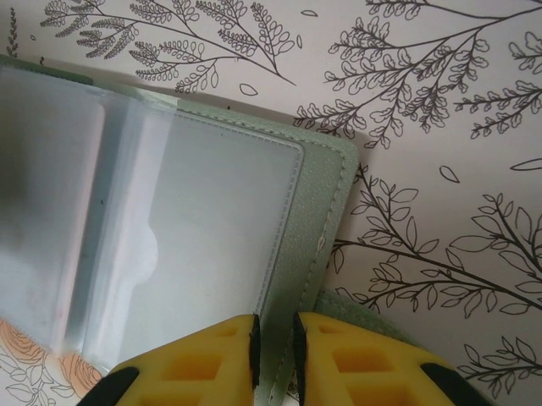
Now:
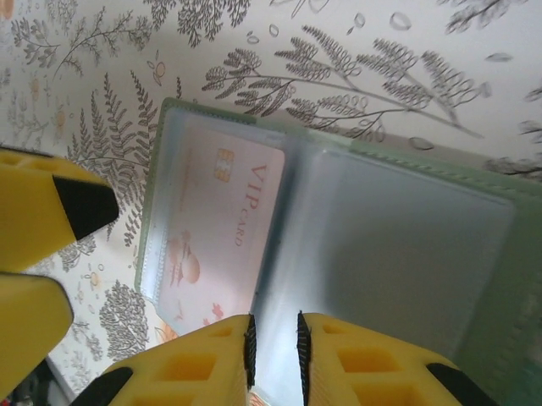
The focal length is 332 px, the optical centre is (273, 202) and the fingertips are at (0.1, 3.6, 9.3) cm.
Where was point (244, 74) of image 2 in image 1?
[87, 11]
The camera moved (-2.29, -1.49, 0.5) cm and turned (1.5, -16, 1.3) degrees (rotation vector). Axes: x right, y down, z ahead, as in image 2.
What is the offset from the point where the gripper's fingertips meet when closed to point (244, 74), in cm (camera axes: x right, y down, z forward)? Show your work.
Match in image 1: (87, 11)
Lens distortion: small
Without the rotation = (87, 11) rotated by (-1.5, 16, -1.3) degrees = (193, 44)
Parallax in x = 193 - 244 = -51 px
Pixels from centre = 193 - 273 = -80 px
Depth = (focal length × move right - pixels from centre × move ahead) / parallax = (332 × (-2.29) - (-80) × 0.5) / (-51) = (-760.28 - (-40)) / (-51) = -720.28 / (-51) = 14.1 cm
Right of the camera = (x - centre x) × depth / focal length = (244 - 273) × 14.1 / 332 = -1.2 cm
Down from the camera = (y - centre y) × depth / focal length = (74 - 202) × 14.1 / 332 = -5.4 cm
Offset = (right, down, depth) - fingertips = (-1.2, -5.4, 14.1) - (0.1, 3.6, 9.3) = (-1.3, -9.0, 4.8) cm
Between the fingers? no
